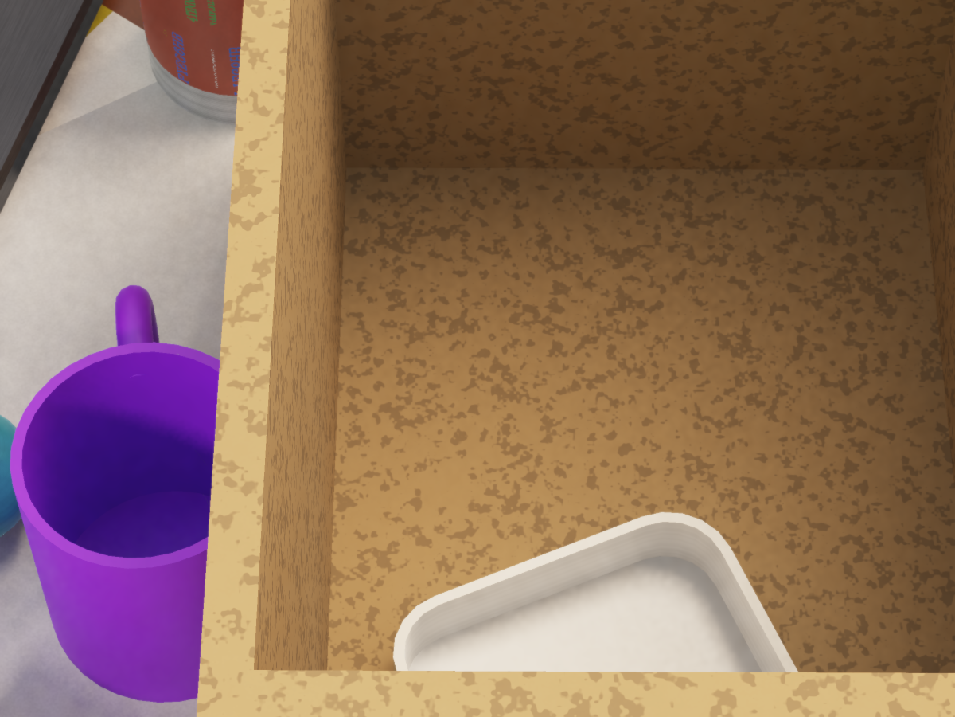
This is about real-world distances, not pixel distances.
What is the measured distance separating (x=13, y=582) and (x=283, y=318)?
0.218 m

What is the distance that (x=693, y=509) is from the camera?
796mm

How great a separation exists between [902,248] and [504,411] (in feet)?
0.443

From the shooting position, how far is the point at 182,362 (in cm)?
73.7

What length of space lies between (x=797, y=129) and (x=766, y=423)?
0.095m

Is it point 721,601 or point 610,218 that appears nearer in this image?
point 721,601

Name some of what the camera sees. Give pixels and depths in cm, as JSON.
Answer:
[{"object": "mug", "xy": [123, 498], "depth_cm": 79.4}]

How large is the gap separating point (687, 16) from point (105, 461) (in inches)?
8.26

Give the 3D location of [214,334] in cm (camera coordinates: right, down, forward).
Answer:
(-7.9, -0.7, 83.2)

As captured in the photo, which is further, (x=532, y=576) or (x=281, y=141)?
(x=532, y=576)

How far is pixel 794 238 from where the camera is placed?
0.847 metres

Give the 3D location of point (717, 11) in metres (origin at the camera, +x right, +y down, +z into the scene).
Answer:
(0.069, -0.100, 0.797)

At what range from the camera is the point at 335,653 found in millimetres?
771

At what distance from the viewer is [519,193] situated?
856 millimetres

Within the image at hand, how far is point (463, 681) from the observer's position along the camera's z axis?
0.527 metres

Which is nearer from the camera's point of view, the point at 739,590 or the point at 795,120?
the point at 739,590

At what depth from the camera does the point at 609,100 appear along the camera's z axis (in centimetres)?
83.2

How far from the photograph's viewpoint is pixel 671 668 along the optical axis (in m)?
0.765
